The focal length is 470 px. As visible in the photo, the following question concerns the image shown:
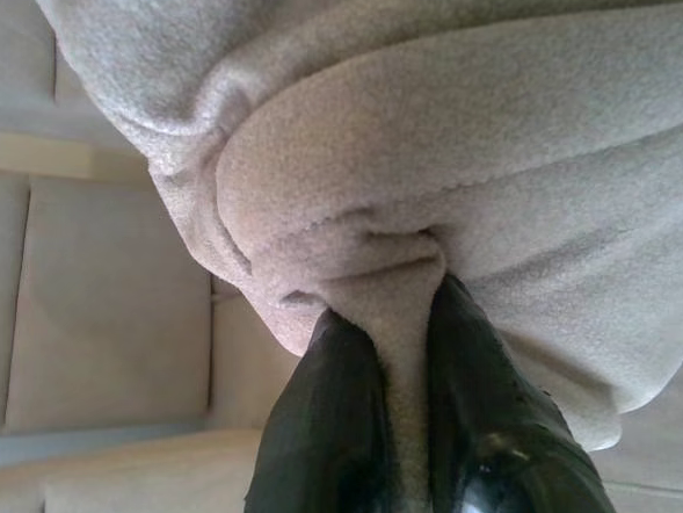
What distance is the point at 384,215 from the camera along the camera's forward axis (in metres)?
0.07

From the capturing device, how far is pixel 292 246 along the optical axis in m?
0.07

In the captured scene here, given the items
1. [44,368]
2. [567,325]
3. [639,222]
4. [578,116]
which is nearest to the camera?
[578,116]

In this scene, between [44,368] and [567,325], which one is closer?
[567,325]

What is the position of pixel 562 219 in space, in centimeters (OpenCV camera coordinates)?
(3.9, -0.6, 8.2)

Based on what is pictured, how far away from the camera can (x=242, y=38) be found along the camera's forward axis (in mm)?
69

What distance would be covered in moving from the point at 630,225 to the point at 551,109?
42mm

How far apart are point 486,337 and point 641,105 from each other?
0.126 feet

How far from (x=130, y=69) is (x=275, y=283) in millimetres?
41

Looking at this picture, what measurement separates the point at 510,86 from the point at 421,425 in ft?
0.16

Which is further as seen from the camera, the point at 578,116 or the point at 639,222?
the point at 639,222

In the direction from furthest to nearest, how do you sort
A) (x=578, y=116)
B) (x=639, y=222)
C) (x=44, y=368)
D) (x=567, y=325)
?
(x=44, y=368) → (x=567, y=325) → (x=639, y=222) → (x=578, y=116)

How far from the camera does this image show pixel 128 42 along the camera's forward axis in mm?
70

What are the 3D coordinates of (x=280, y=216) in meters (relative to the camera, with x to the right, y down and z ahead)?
(-0.009, -0.006, 0.069)

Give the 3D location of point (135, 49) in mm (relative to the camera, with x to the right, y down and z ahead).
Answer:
(-31, -31, 70)

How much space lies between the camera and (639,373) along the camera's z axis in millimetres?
129

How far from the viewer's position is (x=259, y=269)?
80mm

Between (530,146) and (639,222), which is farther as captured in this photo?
(639,222)

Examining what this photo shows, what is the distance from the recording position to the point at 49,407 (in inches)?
36.84

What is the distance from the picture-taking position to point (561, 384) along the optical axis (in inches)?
4.90

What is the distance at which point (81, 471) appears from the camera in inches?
28.51

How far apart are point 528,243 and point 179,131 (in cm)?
6.5

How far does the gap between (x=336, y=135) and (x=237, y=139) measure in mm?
18
